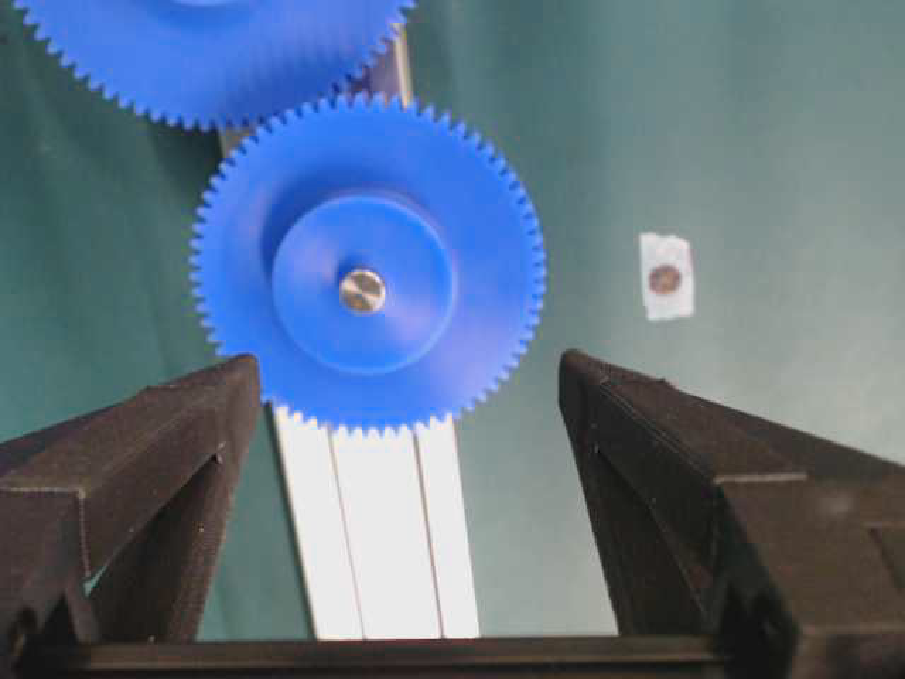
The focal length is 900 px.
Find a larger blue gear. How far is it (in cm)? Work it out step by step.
Position in the image: (362, 183)
Edges: (343, 97), (392, 427)
Apparent size = √((392 − 343)² + (427 − 97)²) = 334 px
True size ≈ 7.8 cm
Distance = focal length × true size / apparent size = 900 × 7.8 / 334 = 21.0 cm
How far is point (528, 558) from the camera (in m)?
0.378
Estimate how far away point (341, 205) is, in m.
0.197
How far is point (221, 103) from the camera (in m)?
0.270
